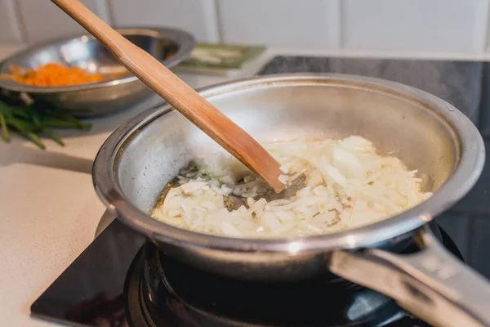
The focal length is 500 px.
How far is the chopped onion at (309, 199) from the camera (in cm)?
60.2
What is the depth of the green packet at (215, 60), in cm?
104.6
